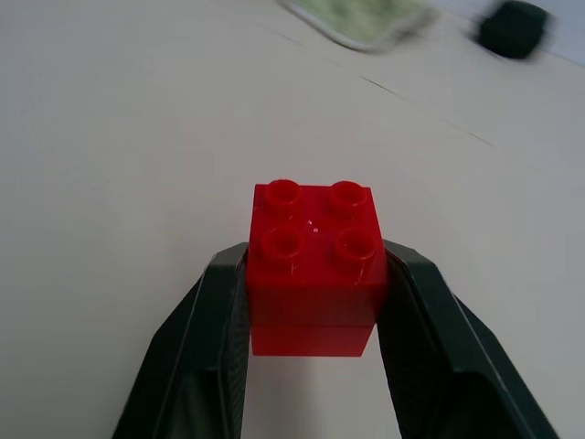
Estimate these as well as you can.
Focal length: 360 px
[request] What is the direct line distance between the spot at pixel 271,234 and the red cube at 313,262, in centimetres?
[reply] About 1.1 cm
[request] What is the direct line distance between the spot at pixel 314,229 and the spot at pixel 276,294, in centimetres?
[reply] About 1.8 cm
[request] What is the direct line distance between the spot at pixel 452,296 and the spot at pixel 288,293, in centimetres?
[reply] About 3.2 cm
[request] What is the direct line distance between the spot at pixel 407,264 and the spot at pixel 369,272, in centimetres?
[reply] About 0.8 cm
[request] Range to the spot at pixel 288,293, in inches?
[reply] About 3.0 in
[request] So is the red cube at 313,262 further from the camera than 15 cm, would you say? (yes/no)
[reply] No
